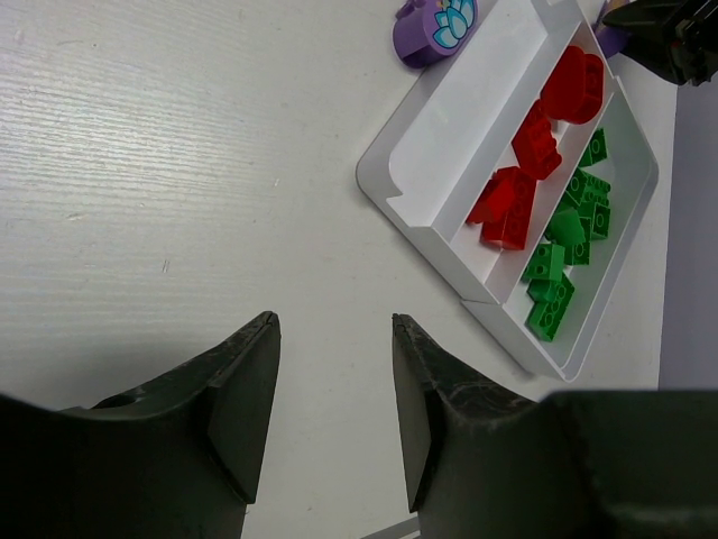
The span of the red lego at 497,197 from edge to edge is 2.4 centimeters.
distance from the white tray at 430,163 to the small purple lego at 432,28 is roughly 9.2 centimeters
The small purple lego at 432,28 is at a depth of 29.8 centimeters.
